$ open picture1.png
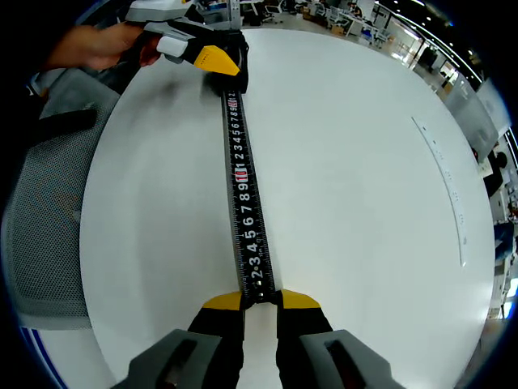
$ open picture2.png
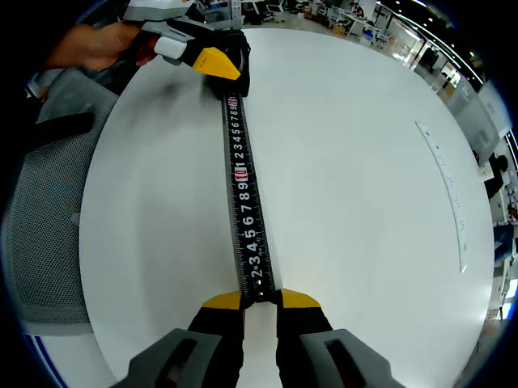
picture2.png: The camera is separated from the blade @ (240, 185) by 13 cm.
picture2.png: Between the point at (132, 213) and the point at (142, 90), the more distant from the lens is the point at (142, 90).
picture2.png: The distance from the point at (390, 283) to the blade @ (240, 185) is 18 cm.
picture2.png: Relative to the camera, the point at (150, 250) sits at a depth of 13 cm.
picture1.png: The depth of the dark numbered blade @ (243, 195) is 13 cm.
